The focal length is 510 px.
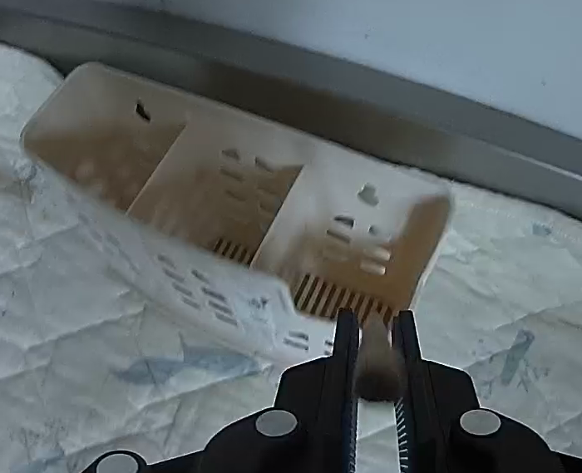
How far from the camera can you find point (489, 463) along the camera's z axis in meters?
0.069

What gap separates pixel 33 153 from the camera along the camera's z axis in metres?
0.217

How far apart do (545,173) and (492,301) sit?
0.103m

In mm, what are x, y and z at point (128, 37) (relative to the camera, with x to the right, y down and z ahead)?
(-108, -124, 300)

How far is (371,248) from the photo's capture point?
0.253 meters

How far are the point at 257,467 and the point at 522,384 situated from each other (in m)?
0.277

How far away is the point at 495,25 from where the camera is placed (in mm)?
213

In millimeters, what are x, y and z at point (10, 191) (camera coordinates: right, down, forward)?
(-231, -32, 372)

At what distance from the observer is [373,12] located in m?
0.240

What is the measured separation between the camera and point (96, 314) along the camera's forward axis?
0.326 metres

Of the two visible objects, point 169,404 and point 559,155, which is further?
point 169,404

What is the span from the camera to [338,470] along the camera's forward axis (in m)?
0.073

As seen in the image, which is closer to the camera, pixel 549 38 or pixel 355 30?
pixel 549 38

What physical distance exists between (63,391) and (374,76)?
0.901 ft

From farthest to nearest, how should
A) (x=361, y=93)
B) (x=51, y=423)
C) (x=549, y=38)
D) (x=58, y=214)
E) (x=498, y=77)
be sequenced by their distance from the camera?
(x=58, y=214) > (x=51, y=423) > (x=361, y=93) > (x=498, y=77) > (x=549, y=38)

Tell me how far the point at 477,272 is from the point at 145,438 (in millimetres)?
239

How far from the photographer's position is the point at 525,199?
26.7cm

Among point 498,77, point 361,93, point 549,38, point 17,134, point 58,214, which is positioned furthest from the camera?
point 17,134

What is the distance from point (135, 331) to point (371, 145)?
19.0 cm

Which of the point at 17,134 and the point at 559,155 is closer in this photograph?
the point at 559,155

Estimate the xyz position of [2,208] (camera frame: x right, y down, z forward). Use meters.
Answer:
(-0.234, -0.018, 0.366)

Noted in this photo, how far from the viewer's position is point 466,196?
0.276 metres

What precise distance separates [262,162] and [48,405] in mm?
215
